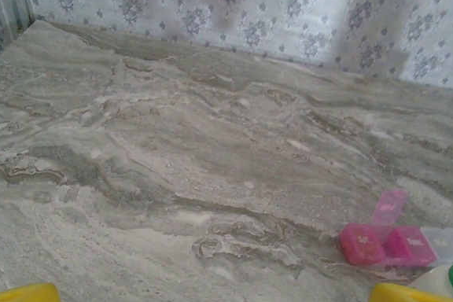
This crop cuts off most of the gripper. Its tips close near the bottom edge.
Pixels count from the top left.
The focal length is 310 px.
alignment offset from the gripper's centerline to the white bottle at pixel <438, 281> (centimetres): right 15.1, down 7.4
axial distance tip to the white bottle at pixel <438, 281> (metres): 0.089
